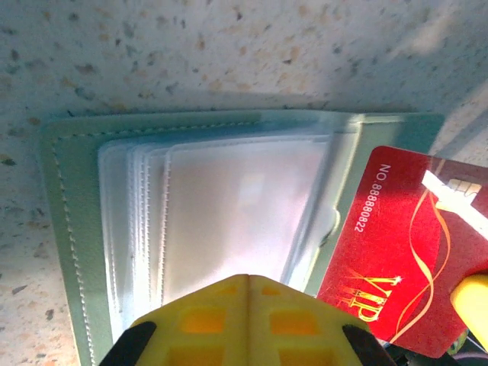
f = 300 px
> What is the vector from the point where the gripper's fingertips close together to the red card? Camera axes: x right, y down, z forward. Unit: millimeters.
[52, -13, 10]
